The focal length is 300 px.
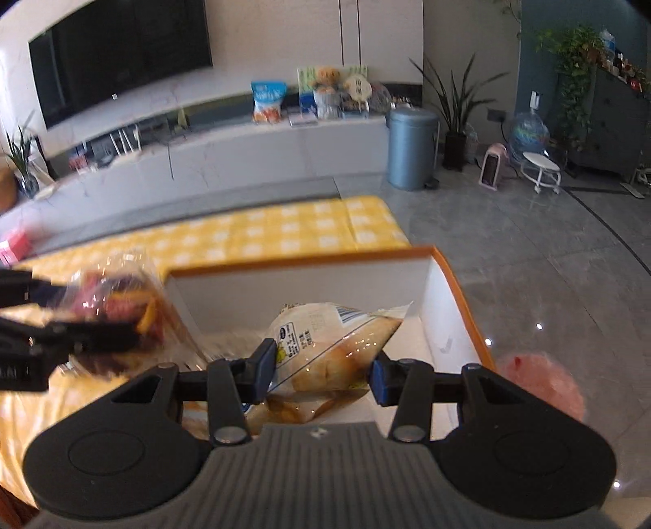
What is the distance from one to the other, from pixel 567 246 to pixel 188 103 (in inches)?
83.76

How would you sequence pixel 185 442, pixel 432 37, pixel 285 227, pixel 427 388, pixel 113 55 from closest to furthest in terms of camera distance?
pixel 185 442
pixel 427 388
pixel 285 227
pixel 113 55
pixel 432 37

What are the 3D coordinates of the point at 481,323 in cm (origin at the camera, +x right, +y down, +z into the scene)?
(51.4, 15.6, 86.3)

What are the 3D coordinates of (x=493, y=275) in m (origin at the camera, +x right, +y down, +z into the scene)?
(0.648, 0.004, 1.011)

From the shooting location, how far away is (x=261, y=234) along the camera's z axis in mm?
533

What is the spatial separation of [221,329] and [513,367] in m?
0.529

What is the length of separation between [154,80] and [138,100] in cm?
21.4

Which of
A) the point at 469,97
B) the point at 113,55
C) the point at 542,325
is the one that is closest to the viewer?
the point at 542,325

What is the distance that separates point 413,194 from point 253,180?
0.837 m

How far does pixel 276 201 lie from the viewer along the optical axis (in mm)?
1443

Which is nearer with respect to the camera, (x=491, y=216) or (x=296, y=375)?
(x=296, y=375)

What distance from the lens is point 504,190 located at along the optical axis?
4.774 ft

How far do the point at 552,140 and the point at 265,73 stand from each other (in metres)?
1.909

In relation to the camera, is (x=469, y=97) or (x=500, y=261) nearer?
(x=500, y=261)

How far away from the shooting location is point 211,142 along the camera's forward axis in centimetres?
136.8

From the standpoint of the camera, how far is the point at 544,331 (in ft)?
2.639

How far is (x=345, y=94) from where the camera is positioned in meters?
1.426

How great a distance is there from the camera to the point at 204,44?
1.125 m

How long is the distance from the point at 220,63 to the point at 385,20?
937 mm

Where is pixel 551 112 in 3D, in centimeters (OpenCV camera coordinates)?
(169.6, -118.8, 150.7)

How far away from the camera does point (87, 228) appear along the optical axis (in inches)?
58.15

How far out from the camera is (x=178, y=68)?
3.881 ft

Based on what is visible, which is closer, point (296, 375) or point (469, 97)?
point (296, 375)
